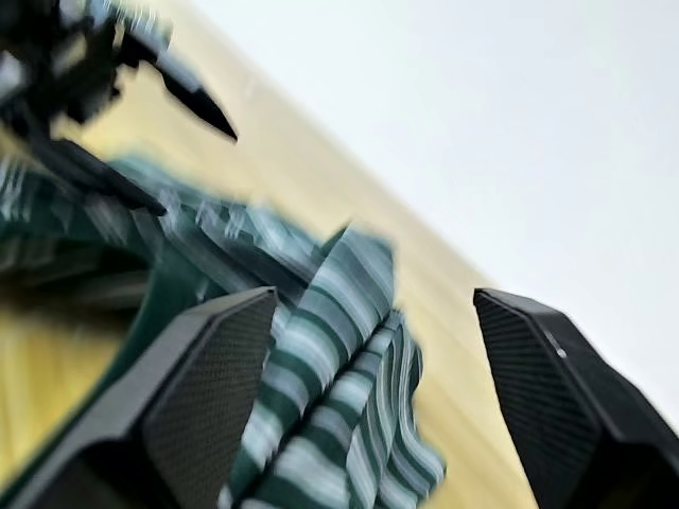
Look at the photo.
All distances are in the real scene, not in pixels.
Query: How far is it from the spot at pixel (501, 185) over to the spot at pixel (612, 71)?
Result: Approximately 24 centimeters
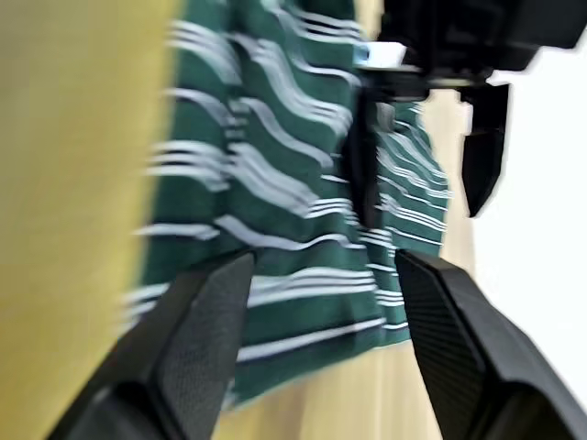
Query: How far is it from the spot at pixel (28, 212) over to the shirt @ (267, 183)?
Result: Approximately 8 centimeters
